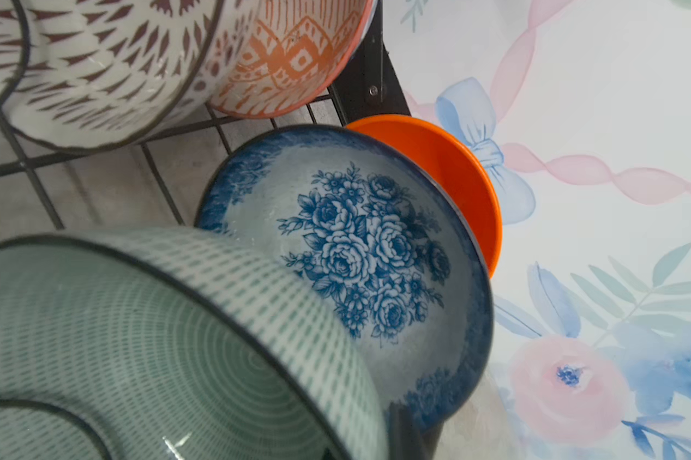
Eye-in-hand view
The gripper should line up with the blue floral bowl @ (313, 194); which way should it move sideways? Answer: Left
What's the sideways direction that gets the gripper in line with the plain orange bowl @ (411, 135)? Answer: Right
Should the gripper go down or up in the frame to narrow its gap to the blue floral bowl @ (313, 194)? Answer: Up
